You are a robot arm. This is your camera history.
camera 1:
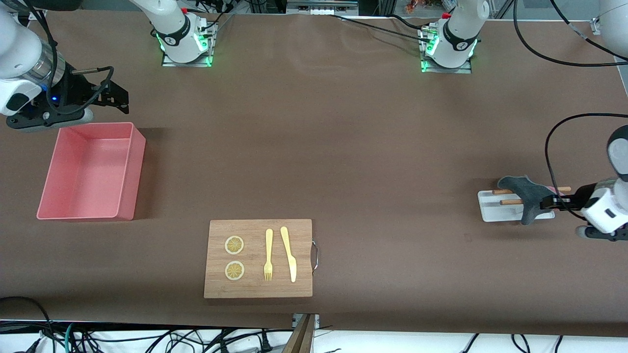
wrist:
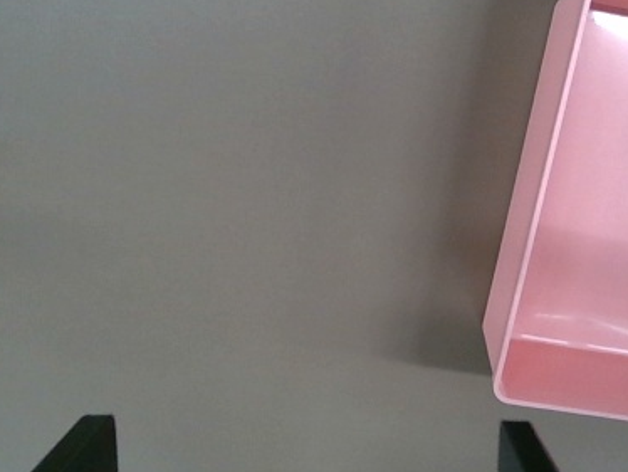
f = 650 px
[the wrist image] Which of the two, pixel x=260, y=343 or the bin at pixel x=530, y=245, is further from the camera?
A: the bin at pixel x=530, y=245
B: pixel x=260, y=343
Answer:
B
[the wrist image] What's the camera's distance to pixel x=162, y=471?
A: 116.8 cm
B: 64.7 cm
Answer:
B
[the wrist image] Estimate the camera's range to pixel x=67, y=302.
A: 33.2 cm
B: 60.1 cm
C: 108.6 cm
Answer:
B
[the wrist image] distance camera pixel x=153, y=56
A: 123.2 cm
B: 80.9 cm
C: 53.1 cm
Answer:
C
